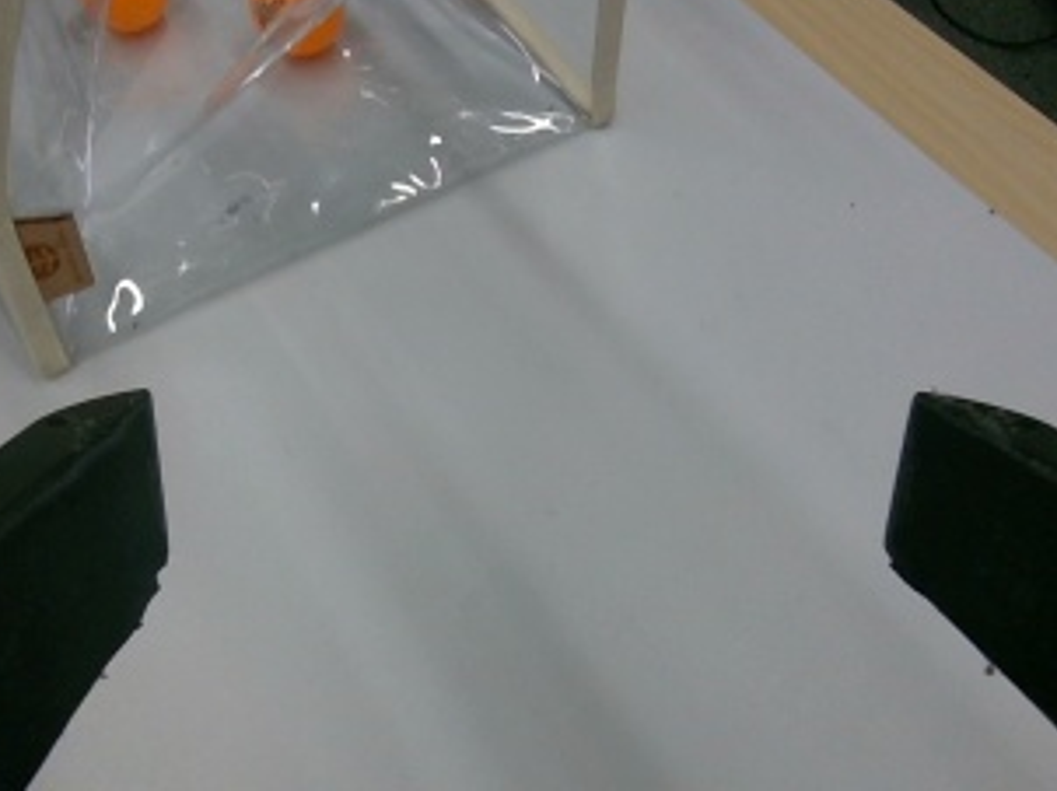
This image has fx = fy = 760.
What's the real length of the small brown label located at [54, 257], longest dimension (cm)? 2.6 centimetres
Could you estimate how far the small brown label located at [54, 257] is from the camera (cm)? 24.4 centimetres
